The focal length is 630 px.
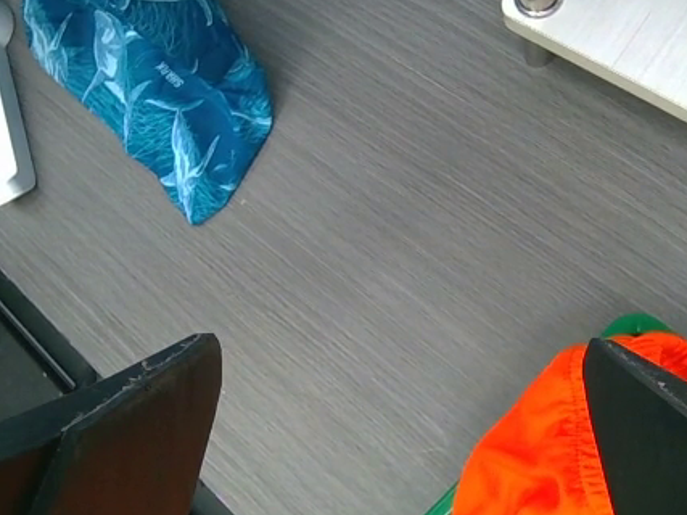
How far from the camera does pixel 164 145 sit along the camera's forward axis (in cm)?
51.6

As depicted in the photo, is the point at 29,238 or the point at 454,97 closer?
the point at 454,97

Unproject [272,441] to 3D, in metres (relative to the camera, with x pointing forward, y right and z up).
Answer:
(0.451, -0.049, -0.131)

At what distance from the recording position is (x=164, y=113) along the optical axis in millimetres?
516

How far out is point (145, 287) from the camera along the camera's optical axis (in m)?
0.510

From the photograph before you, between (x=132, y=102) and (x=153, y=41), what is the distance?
5.72 inches

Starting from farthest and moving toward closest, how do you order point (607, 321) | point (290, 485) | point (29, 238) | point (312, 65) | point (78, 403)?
1. point (29, 238)
2. point (312, 65)
3. point (290, 485)
4. point (607, 321)
5. point (78, 403)

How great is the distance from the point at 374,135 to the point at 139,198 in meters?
0.200

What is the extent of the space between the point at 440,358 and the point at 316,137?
0.630 ft

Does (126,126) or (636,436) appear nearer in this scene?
(636,436)

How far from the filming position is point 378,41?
487 millimetres

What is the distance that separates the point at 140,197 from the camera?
0.528 metres

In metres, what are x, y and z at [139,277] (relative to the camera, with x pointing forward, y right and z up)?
(0.514, -0.159, -0.016)

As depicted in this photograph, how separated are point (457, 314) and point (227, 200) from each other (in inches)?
7.93

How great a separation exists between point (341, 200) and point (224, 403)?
0.563ft

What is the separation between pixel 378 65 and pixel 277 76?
0.272 ft

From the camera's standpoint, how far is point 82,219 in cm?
54.3

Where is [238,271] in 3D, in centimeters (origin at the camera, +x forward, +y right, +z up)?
(48.6, -7.8, -1.1)

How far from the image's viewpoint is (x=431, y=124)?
459mm

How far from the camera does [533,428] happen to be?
1.017 ft

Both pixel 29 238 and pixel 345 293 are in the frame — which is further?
pixel 29 238

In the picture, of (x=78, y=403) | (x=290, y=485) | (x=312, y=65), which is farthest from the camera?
(x=312, y=65)

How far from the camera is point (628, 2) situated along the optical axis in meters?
0.363
